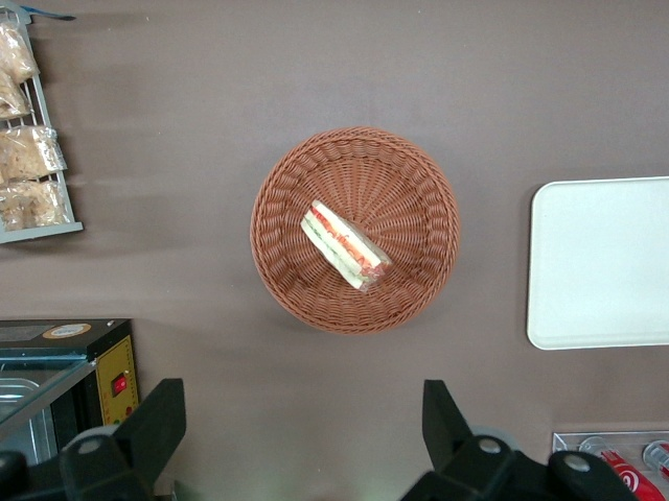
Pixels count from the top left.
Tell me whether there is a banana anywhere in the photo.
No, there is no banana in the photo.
Say which is more distant from the camera: pixel 627,149 or pixel 381,442.
pixel 381,442
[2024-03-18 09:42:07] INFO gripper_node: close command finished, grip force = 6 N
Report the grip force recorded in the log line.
The recorded grip force is 6 N.
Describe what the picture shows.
A wrapped sandwich sits in a round wicker basket on a grey-brown surface, with a white tray, a rack of bagged food, a black and yellow appliance, red cans and black gripper fingers around the edges.
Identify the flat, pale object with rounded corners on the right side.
It is a white tray.
